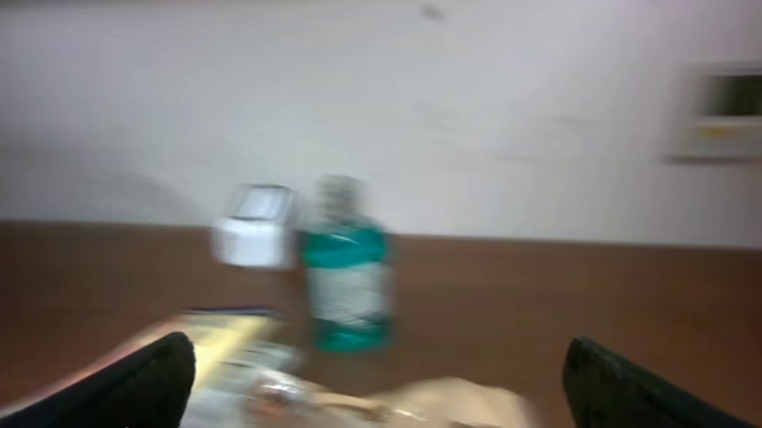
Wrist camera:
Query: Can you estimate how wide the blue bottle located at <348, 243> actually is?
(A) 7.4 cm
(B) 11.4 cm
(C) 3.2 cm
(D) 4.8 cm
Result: (A) 7.4 cm
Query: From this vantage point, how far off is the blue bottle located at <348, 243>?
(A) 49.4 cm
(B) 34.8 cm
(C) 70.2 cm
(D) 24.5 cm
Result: (B) 34.8 cm
